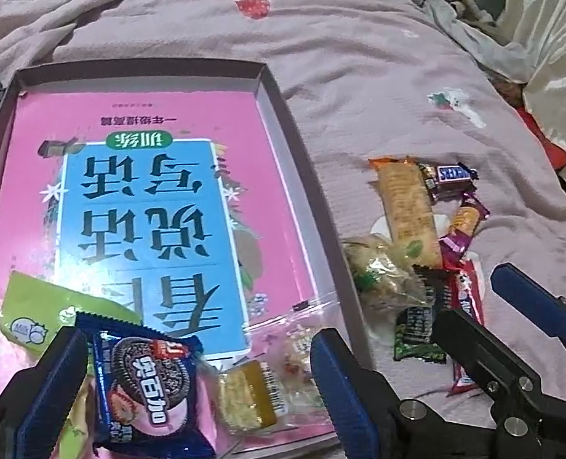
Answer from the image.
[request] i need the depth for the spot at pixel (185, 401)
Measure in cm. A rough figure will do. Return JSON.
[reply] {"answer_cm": 17}
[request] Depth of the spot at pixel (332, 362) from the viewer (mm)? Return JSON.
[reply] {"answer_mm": 101}
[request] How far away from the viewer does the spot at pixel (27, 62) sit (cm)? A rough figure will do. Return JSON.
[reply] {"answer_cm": 26}
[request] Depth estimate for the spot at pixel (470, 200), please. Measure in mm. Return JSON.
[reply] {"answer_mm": 337}
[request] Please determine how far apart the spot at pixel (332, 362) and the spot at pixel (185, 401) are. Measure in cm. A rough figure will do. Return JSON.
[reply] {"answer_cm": 10}
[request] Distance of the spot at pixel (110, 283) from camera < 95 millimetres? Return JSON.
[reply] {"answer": false}
